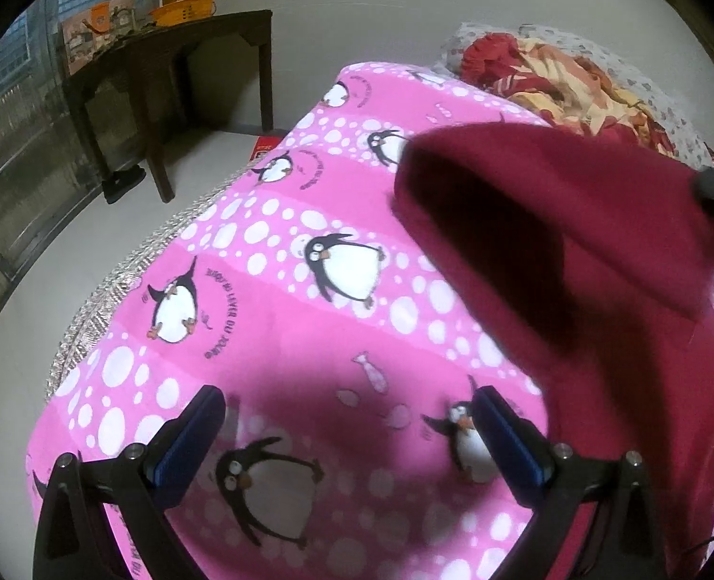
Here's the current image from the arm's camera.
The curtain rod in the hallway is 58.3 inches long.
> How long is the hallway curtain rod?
The hallway curtain rod is 58.3 inches long.
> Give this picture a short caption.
Dark red fabric lies over a pink penguin-print sheet in a room with a wooden table.
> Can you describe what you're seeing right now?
I see a pink sheet with penguins and white dots spread out in front of my gripper, with dark red fabric on the right, a patterned bundle of cloth behind it and a dark wooden table at the back left.
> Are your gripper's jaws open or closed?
Open
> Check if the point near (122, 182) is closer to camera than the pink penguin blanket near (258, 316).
No
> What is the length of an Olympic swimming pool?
An Olympic swimming pool is 50 meters long.
